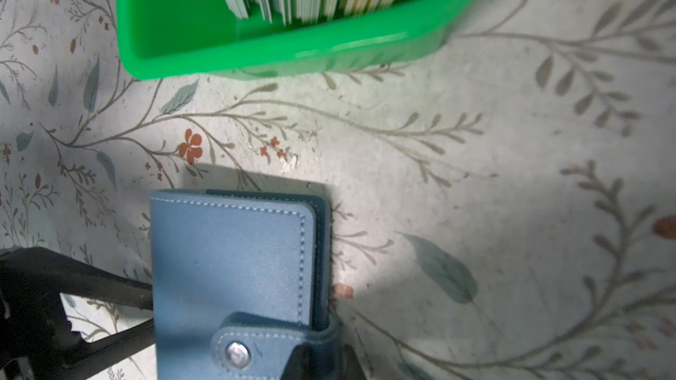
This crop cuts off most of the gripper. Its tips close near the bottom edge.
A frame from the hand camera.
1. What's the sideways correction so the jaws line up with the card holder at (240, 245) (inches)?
1.2 in left
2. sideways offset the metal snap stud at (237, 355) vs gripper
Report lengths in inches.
1.2 in left
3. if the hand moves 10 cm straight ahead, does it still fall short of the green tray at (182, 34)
no
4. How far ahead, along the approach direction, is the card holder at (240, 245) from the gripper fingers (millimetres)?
23 mm
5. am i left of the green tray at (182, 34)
no
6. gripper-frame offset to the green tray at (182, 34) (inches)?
1.8 in left, 3.6 in up, 1.7 in forward
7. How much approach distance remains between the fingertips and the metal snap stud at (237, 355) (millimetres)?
6 mm
